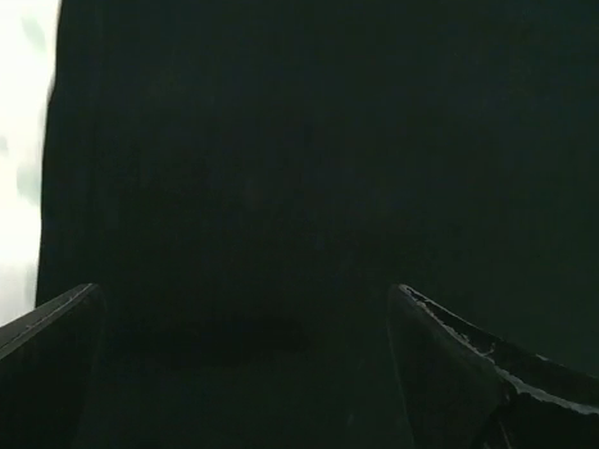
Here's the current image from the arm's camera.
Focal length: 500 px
> how far between the surface at [332, 100] and the surface at [490, 14]
Around 9.0 cm
> Give me the depth of the surface at [332, 100].
Around 22.1 cm
> Calculate the distance from the surface at [346, 408] to the surface at [66, 127].
Around 16.6 cm
> Who is nearer to the camera, the surface at [66, 127] or the surface at [490, 14]?
The surface at [66, 127]
> The surface at [556, 194] or the surface at [22, 338], which one's closer?
The surface at [22, 338]
> So how far away from us is the surface at [55, 132] in this picture?
Around 19.8 cm
> I want to know how far the surface at [346, 408] is from the camera.
Around 21.5 cm
> Give the 3D distance separating the surface at [55, 132] and the surface at [22, 338].
Around 12.6 cm
